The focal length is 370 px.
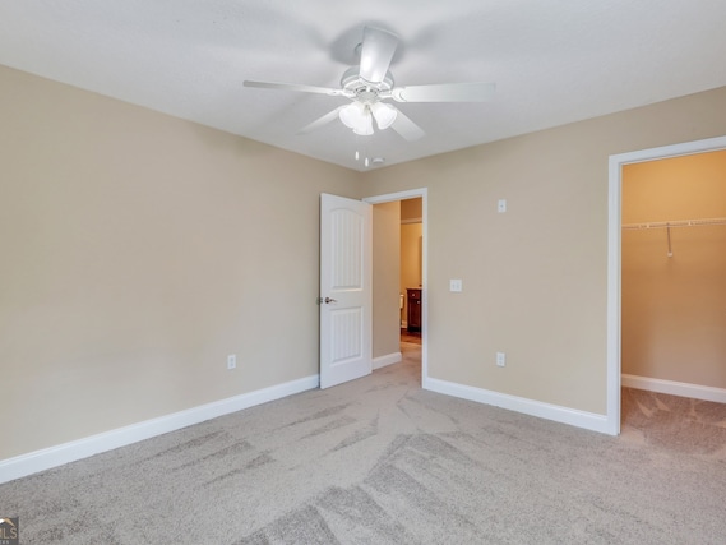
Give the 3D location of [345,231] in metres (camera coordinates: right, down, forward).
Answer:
(-0.20, -0.45, 4.07)

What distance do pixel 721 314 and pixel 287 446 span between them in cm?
399

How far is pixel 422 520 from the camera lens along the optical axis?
71.6 inches

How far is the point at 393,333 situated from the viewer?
4.88 meters

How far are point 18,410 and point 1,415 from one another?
2.9 inches

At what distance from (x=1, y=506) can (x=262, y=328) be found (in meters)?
1.95

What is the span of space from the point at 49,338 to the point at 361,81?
2397mm

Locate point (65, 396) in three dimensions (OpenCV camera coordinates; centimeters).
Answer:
(-189, 79, 226)

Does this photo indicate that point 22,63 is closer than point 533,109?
Yes

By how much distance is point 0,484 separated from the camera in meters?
2.01

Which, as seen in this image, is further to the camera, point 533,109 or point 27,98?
point 533,109

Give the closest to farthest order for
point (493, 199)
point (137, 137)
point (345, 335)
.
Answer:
1. point (137, 137)
2. point (493, 199)
3. point (345, 335)

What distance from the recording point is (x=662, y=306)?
3807 mm

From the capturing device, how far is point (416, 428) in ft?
9.42

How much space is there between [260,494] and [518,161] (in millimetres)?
3152

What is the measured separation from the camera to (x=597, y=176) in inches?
114

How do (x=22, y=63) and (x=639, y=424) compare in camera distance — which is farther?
(x=639, y=424)

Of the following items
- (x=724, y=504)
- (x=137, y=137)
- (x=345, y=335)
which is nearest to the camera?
(x=724, y=504)

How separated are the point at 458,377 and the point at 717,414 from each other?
207 centimetres

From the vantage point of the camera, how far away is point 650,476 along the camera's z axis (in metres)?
2.25

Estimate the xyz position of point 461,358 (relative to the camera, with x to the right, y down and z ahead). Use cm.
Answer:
(94, 82, 361)

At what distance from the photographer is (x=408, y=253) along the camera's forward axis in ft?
24.2

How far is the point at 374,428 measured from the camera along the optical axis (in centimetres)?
286
